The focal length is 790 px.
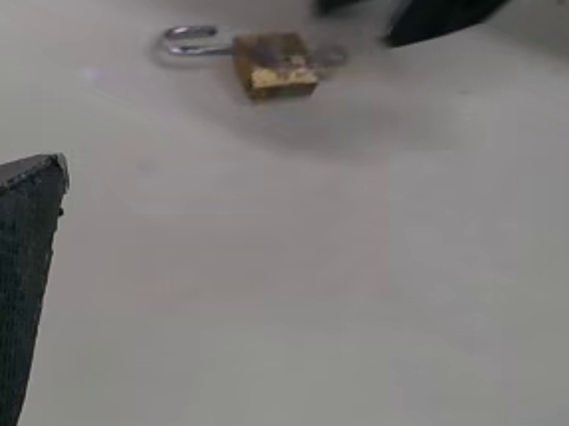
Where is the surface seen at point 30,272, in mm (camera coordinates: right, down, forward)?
(-29, 7, 89)

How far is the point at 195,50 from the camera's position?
0.797 ft

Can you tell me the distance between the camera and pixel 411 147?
23.8 cm

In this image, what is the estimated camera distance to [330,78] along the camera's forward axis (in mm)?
250

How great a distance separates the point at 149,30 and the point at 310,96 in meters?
0.056

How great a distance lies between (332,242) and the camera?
0.212 meters

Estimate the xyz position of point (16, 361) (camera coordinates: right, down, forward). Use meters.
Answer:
(-0.028, 0.016, 0.084)

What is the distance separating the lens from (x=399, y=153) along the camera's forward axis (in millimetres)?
236

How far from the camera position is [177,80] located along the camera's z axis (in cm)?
23.5

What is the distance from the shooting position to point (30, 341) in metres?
0.089

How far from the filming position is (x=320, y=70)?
0.252 meters

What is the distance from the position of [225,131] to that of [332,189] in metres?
0.035

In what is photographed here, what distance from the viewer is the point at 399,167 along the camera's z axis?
232 mm

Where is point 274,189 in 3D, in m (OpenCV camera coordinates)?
(-0.003, -0.007, 0.218)
